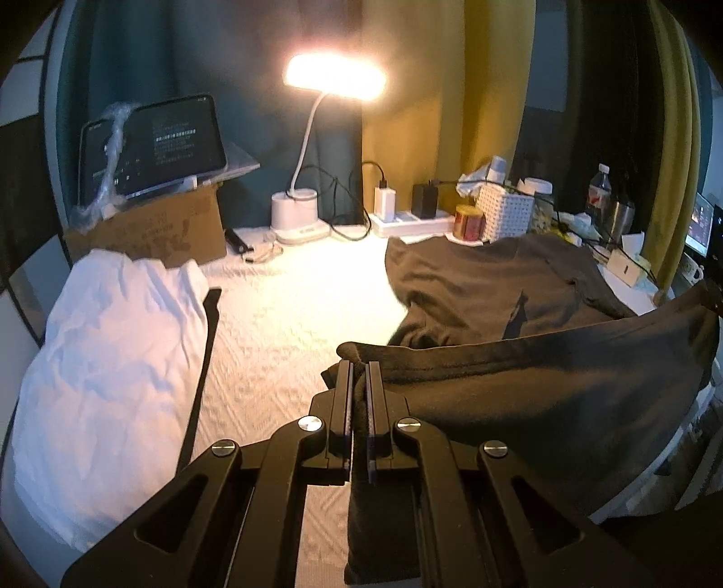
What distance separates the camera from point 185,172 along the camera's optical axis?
1.025ft

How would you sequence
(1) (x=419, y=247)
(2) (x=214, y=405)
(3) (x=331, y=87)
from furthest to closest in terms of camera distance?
1. (1) (x=419, y=247)
2. (3) (x=331, y=87)
3. (2) (x=214, y=405)

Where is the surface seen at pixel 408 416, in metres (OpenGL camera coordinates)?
(0.016, -0.037, -0.082)

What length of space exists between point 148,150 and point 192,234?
15.7 centimetres

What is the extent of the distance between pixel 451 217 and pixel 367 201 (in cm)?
18.5

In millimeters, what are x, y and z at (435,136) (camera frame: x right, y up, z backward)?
(145, 305, -444)

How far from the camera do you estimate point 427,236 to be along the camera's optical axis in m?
0.53

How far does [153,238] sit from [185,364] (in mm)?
221

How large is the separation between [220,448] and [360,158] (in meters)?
0.52

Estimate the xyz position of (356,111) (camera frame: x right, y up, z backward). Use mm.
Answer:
(-4, 336, -418)

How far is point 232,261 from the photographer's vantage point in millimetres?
412

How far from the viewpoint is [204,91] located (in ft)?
1.05

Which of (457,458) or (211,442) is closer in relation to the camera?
(457,458)

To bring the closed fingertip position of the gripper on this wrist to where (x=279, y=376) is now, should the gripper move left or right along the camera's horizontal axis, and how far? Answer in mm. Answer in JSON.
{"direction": "left", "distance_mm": 75}

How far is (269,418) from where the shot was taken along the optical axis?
21.2 cm

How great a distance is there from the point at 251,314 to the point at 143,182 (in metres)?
0.25

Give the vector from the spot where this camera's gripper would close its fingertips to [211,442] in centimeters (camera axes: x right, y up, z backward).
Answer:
(-12.1, -8.3, -5.3)

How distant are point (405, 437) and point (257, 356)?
0.744 ft

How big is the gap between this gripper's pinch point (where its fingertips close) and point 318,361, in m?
0.15

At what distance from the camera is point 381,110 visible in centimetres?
41.3

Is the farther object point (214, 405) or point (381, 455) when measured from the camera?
point (214, 405)

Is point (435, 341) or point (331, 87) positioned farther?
point (331, 87)

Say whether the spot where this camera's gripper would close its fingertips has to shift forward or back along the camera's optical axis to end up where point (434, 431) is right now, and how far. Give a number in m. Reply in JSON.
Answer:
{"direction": "back", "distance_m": 0.057}

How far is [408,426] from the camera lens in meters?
0.08

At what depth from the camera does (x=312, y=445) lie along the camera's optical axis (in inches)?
2.82

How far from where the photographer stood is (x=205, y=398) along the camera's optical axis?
0.22 metres

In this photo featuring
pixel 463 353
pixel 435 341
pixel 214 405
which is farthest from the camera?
pixel 435 341
